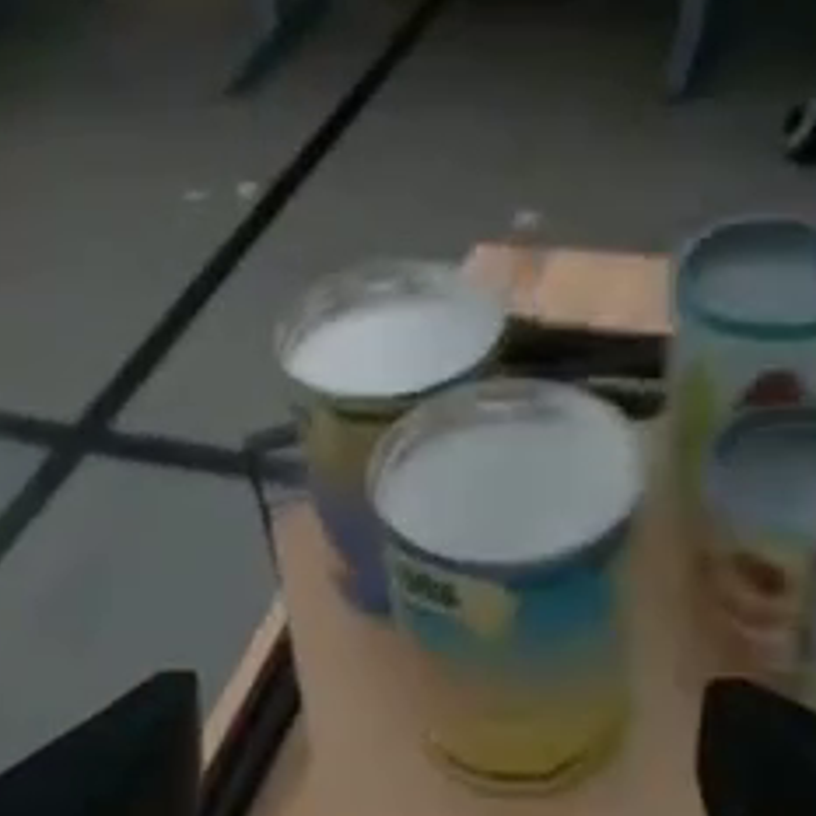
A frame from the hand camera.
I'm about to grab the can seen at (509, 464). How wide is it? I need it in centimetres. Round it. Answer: 5 centimetres
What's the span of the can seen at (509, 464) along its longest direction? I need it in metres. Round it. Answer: I'd put the can seen at (509, 464) at 0.11 metres.
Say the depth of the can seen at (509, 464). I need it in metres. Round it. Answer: It's roughly 0.29 metres from the lens.
